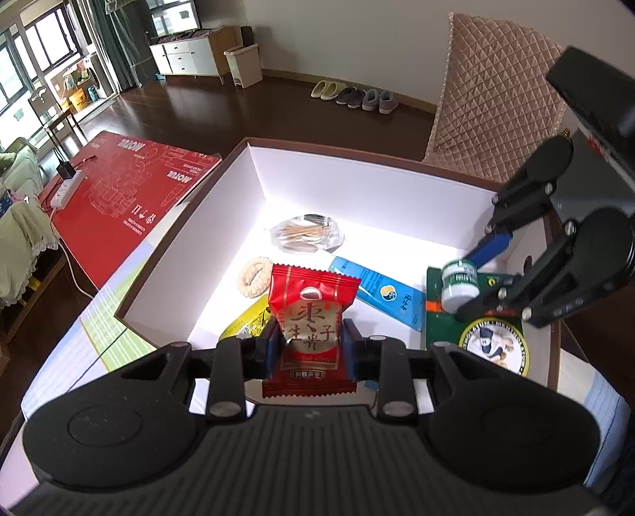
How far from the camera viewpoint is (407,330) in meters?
0.29

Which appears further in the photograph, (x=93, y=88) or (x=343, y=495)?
(x=93, y=88)

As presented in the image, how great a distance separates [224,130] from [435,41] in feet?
5.36

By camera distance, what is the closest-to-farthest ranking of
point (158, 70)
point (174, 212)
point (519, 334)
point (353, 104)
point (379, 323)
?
point (519, 334) → point (379, 323) → point (174, 212) → point (353, 104) → point (158, 70)

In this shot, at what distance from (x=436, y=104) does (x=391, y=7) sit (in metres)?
0.78

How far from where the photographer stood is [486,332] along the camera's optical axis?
0.658 ft

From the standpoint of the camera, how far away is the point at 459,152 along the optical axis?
2.974 ft

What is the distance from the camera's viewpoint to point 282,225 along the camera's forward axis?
340mm

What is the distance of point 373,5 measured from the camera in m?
1.44

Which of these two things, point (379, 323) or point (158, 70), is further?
point (158, 70)

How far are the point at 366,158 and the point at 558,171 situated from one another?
0.19 metres

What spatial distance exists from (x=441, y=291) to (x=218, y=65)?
118.83 inches

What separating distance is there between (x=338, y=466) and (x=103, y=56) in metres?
5.00

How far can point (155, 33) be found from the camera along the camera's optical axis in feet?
9.06

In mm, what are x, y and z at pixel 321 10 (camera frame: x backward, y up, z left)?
(-1670, 1826, -67)

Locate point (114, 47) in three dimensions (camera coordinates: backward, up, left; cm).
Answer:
(-266.5, 289.2, 278.7)

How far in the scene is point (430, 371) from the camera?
90 millimetres

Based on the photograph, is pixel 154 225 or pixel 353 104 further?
pixel 353 104

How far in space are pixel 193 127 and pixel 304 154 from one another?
224.1 centimetres

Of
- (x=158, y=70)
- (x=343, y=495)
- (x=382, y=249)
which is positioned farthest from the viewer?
(x=158, y=70)

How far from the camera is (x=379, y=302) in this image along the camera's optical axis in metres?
0.30

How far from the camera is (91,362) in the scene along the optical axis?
30.3 centimetres

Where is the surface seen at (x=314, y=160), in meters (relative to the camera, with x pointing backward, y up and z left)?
(-0.315, 0.102, -0.002)
